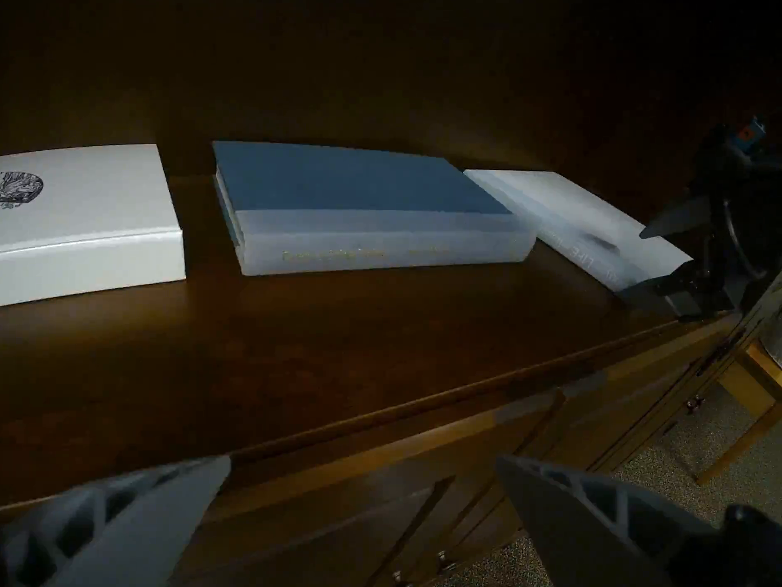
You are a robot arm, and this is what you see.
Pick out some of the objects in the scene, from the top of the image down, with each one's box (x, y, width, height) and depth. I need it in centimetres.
blue book: [213, 141, 322, 134]; 26.8 cm
white book: [466, 170, 224, 122]; 39.2 cm

